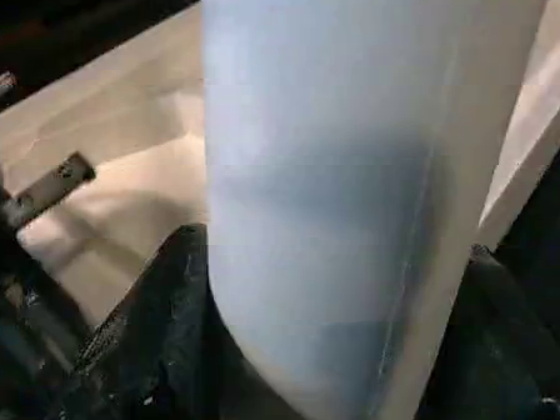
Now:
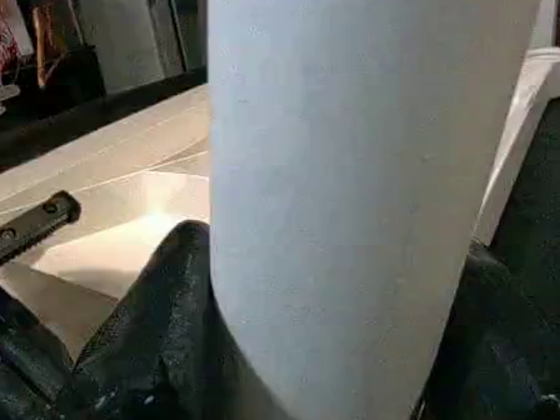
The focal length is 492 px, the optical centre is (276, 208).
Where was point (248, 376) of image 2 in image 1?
on the gripper
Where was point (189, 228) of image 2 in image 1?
on the gripper
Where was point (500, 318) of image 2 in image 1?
on the gripper
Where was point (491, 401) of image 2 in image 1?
on the gripper
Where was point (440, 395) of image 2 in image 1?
on the gripper
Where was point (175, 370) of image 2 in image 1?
on the gripper
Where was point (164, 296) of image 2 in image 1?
on the gripper
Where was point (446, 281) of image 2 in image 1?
on the gripper
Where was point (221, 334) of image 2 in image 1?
on the gripper
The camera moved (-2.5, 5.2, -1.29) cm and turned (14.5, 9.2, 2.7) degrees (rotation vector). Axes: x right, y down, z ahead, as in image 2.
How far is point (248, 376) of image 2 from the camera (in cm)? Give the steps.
Match in image 1: it moves with the camera, so can't triangulate
Estimated depth ~ 6.9 cm
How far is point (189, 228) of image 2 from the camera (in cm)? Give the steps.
Match in image 1: it moves with the camera, so can't triangulate
Estimated depth ~ 8.2 cm
